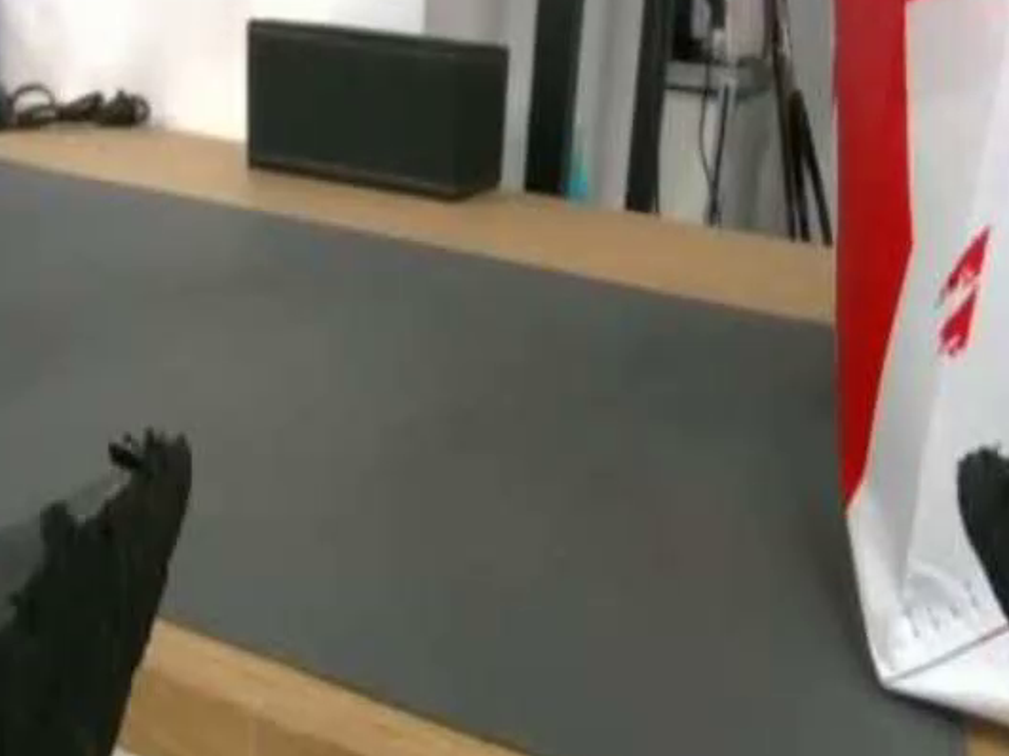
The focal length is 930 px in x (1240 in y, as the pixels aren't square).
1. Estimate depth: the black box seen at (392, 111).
approximately 77.5 cm
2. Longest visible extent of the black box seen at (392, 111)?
approximately 22.4 cm
